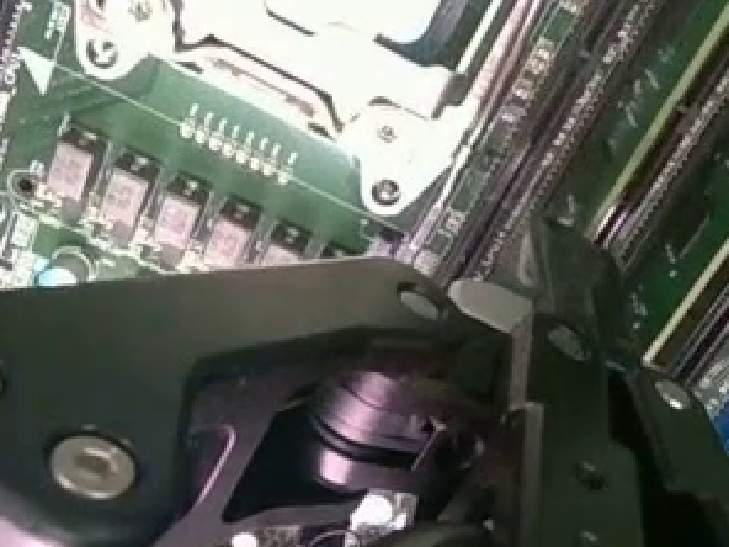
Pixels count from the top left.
**What's the depth of the spot at column 67, row 365 in this frame? I need it in cm.**
8.4

**What's the depth of the spot at column 673, row 469 in this frame? I need it in cm.**
11.0

**What's the depth of the spot at column 493, row 186 in this frame? I need it in cm.**
18.3

**What's the depth of the spot at column 205, row 489 in this frame? I need it in cm.**
9.9

**What's the depth of the spot at column 434, row 124 in this frame? I need it in cm.**
17.7

